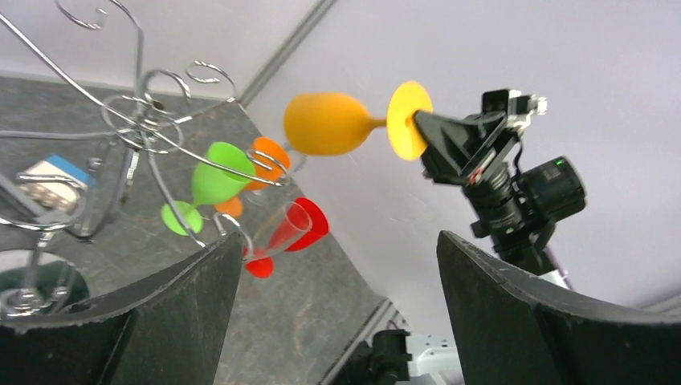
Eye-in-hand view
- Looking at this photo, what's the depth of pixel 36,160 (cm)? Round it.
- About 50 cm
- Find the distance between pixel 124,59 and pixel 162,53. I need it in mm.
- About 78 mm
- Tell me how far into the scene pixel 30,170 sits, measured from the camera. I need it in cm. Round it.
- About 46 cm
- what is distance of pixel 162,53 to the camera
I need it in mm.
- About 740 mm
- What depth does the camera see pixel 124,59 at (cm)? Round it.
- About 69 cm
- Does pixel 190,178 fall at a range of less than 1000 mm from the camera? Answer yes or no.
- Yes
